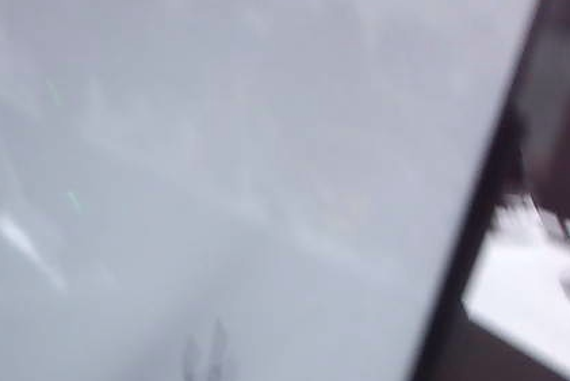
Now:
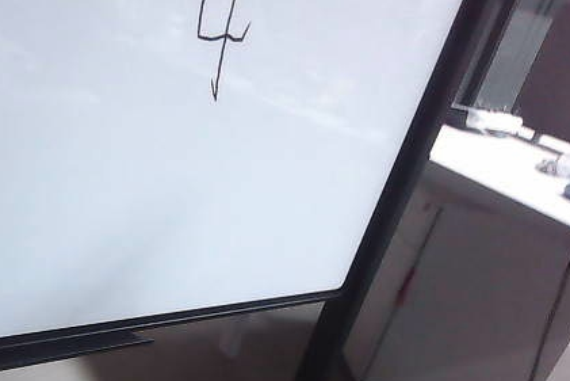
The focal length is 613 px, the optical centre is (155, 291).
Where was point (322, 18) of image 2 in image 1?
[305, 333]
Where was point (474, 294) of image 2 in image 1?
out of view
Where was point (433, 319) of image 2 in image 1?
out of view
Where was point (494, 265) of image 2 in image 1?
[533, 378]
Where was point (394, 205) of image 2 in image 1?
out of view
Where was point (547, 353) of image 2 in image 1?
out of view
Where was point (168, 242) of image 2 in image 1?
out of view
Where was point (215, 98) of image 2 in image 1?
out of view
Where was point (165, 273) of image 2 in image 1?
out of view
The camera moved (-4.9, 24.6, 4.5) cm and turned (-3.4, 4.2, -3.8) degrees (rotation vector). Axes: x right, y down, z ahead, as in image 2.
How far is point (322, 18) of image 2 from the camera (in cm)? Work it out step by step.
Same point in image 1: (305, 333)
Lens distortion: small
Without the rotation = (305, 333) rotated by (3.4, -4.2, 3.8) degrees = (256, 304)
Shift in y = 304 − 18 = 286 px
Pixels from centre = 304 − 291 = 13 px
Depth = (focal length × move down − pixels from centre × move ahead) / shift = (613 × 24.6 − 13 × 4.5) / 286 = (15079.8 − 58.5) / 286 = 15021.3 / 286 = 52.5 cm
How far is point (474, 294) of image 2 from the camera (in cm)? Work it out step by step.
Same point in image 1: out of view, so can't triangulate
Estimated depth ≈ 161.8 cm
